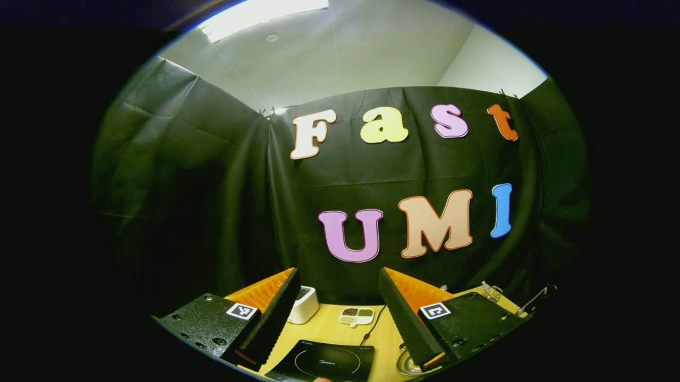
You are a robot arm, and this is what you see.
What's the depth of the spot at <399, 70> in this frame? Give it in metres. 1.448 m
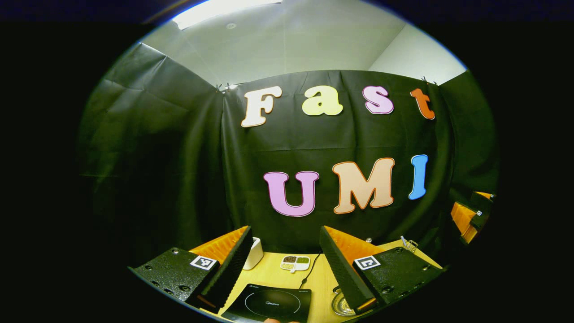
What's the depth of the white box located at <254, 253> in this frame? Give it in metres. 0.591 m
